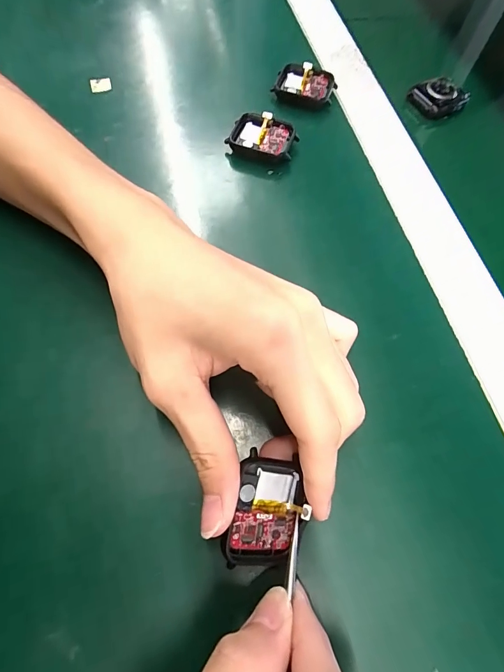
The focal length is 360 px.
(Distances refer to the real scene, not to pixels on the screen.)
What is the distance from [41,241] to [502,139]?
142.6 cm

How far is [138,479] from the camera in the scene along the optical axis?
172mm

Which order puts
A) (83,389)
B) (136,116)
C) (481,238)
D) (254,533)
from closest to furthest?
(254,533) → (83,389) → (136,116) → (481,238)

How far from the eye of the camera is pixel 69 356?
198 mm

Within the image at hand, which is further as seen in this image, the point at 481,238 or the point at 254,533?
the point at 481,238

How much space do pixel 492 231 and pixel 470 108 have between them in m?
0.430

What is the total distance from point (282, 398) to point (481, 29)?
0.849m

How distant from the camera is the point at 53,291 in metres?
0.208

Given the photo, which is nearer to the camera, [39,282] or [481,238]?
[39,282]

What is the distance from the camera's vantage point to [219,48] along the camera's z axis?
1.487 feet

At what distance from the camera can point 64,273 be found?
21.0 cm

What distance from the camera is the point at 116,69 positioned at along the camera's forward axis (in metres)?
0.300

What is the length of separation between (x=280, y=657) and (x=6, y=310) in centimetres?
21.5

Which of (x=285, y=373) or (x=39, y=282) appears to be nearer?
(x=285, y=373)

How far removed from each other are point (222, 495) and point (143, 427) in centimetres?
5.8

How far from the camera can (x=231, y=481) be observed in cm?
14.6

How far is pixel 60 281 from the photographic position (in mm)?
209

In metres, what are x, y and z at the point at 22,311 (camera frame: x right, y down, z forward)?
(-0.134, -0.014, 0.207)

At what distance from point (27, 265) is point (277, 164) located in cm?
17.8

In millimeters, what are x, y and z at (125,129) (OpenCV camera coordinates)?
(-95, -156, 268)

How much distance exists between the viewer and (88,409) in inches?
7.31

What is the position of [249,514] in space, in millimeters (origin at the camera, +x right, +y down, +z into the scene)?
(-1, 78, 155)

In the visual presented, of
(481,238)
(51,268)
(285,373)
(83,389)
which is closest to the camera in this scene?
(285,373)
